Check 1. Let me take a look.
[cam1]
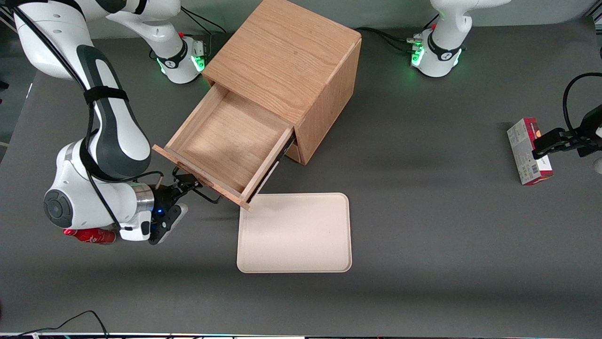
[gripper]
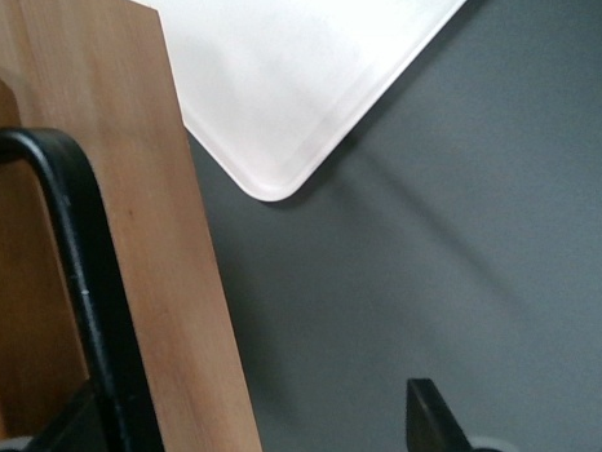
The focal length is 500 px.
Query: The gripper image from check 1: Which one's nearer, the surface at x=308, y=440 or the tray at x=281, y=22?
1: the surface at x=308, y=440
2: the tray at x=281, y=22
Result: 2: the tray at x=281, y=22
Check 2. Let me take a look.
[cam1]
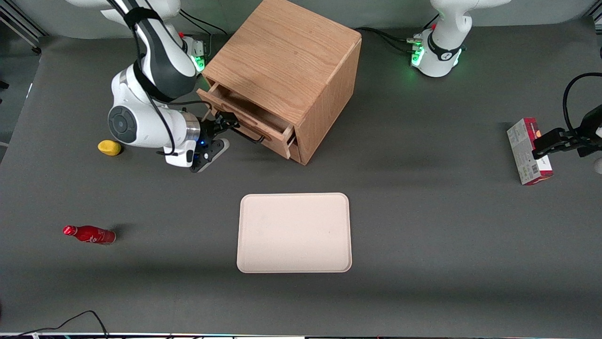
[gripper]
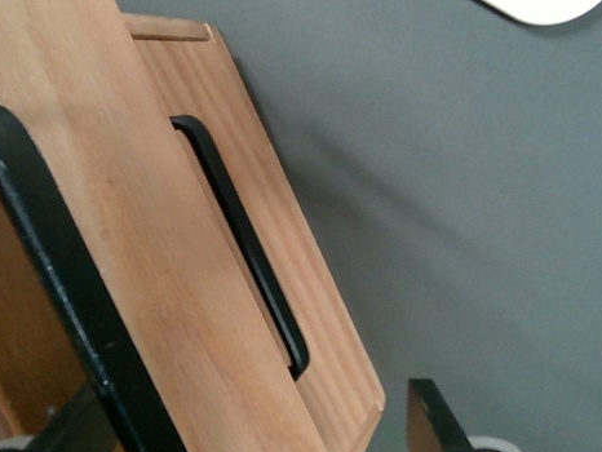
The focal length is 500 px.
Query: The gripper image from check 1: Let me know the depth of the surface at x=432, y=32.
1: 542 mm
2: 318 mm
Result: 2: 318 mm
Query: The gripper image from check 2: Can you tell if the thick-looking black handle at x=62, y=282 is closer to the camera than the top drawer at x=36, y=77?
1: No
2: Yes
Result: 2: Yes
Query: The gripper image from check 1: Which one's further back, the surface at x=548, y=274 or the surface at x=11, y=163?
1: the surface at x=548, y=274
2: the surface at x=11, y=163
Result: 1: the surface at x=548, y=274
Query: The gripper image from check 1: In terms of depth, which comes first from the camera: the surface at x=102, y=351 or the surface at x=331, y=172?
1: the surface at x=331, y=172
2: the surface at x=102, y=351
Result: 2: the surface at x=102, y=351
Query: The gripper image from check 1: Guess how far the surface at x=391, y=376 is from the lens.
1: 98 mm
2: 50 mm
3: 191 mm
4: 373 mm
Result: 4: 373 mm
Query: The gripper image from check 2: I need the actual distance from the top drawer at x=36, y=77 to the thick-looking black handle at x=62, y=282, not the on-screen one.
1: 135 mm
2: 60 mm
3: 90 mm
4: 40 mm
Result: 3: 90 mm
